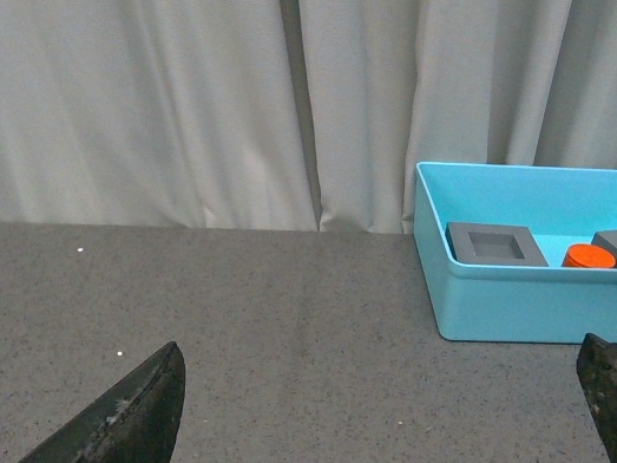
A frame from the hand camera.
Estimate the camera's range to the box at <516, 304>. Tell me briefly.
Estimated at 0.455 metres.
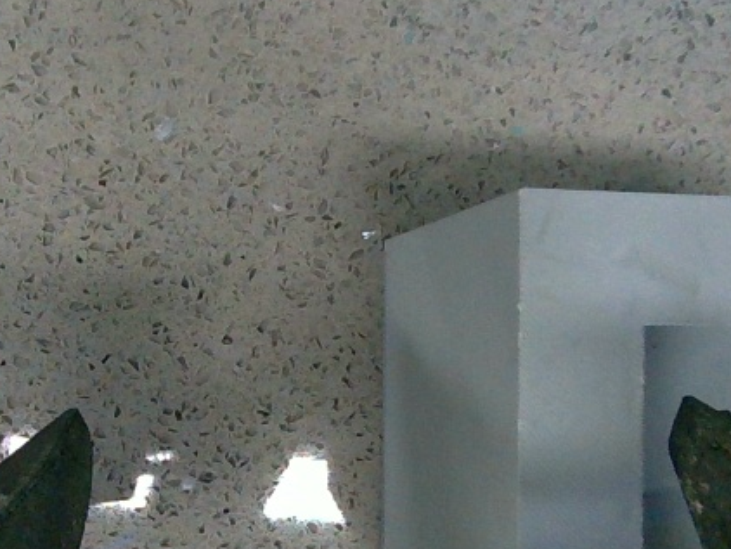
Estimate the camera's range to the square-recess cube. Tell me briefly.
Estimated at 0.099 metres.
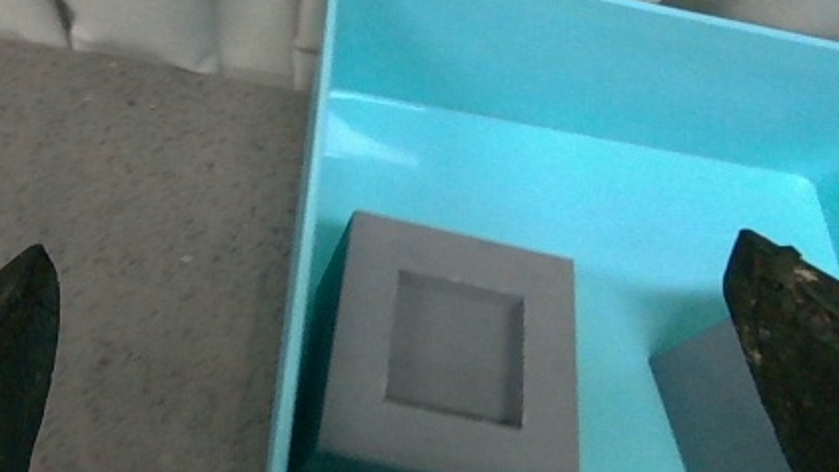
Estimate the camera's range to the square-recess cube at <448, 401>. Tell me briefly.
Estimated at 0.278 metres.
